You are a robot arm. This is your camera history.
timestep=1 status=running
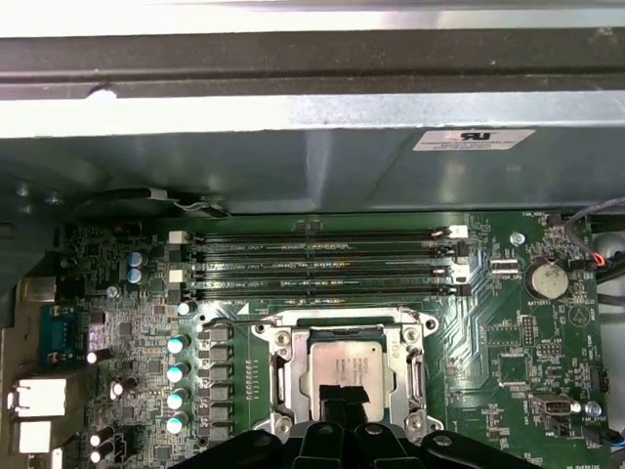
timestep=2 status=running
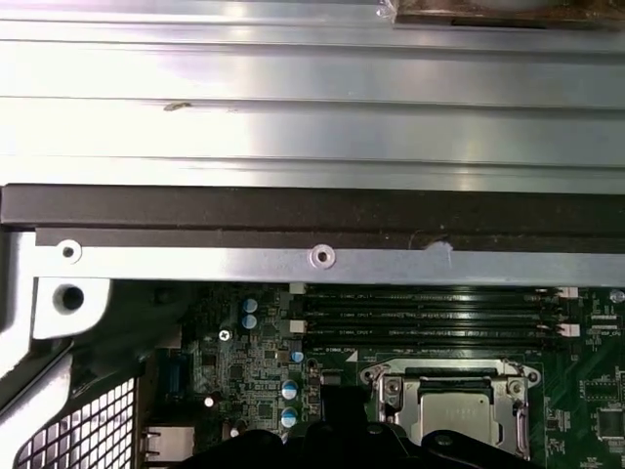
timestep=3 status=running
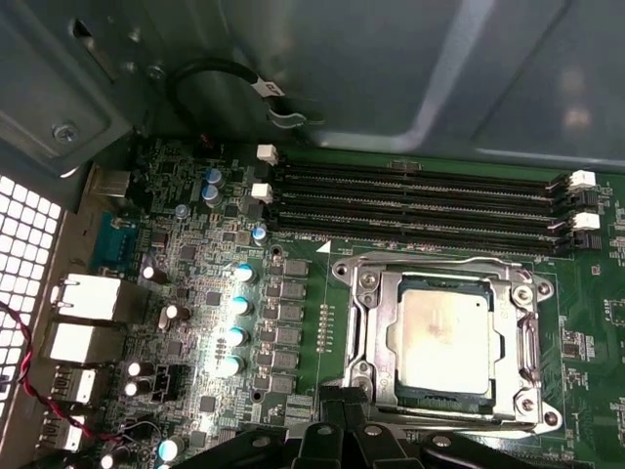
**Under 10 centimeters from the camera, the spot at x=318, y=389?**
No.

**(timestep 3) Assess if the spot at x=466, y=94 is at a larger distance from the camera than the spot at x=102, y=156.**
No.

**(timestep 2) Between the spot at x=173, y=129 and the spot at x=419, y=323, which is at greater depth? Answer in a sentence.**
Between the spot at x=173, y=129 and the spot at x=419, y=323, the more distant from the lens is the spot at x=173, y=129.

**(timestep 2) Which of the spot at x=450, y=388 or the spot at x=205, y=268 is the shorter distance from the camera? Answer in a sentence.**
Measured from the camera, the closer of the spot at x=450, y=388 and the spot at x=205, y=268 is the spot at x=205, y=268.

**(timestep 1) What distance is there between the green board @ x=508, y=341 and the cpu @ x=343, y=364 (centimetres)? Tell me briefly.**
Straight-line distance, the green board @ x=508, y=341 to the cpu @ x=343, y=364: 9.3 centimeters.

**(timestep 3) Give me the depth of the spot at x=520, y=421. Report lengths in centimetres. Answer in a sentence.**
The z-distance from the camera to the spot at x=520, y=421 is 15.9 centimeters.

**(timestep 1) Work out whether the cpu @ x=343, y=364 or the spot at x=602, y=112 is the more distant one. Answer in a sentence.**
Depth comparison of the cpu @ x=343, y=364 and the spot at x=602, y=112: the farther is the cpu @ x=343, y=364.

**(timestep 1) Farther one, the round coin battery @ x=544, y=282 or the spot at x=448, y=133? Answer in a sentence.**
Of the round coin battery @ x=544, y=282 and the spot at x=448, y=133, the one sitting further away is the round coin battery @ x=544, y=282.

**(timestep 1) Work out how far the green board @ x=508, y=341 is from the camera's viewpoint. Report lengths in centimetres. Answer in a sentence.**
Relative to the camera, the green board @ x=508, y=341 sits at a depth of 21.3 centimeters.

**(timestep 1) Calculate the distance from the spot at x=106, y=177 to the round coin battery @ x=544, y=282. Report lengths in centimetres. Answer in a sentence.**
The distance of the spot at x=106, y=177 from the round coin battery @ x=544, y=282 is about 22.2 centimeters.

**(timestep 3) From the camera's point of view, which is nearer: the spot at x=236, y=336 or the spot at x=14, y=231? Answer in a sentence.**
Of the spot at x=236, y=336 and the spot at x=14, y=231, the camera is closer to the spot at x=14, y=231.

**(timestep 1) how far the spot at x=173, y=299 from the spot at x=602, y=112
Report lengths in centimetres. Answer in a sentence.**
The segment joining the spot at x=173, y=299 and the spot at x=602, y=112 has a length of 18.6 centimeters.

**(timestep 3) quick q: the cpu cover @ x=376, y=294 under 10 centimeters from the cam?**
No.

